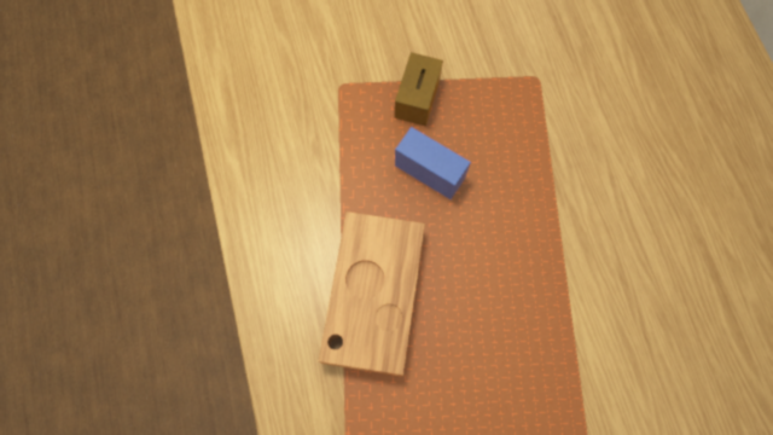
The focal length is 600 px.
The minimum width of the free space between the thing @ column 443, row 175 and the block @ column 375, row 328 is 57 millimeters.
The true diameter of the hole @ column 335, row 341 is 19 millimeters.
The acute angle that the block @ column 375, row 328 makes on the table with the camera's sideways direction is 81°.
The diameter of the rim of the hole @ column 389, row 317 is 33 millimeters.
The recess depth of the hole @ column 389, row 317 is 5 millimeters.
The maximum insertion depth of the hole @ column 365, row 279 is 8 millimeters.
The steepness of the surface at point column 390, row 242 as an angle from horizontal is 0°.
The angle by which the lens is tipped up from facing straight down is 17°.
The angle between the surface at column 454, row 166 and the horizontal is 0°.
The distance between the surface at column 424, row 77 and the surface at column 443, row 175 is 145 millimeters.
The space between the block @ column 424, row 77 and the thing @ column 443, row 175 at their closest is 33 millimeters.
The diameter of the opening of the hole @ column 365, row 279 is 48 millimeters.
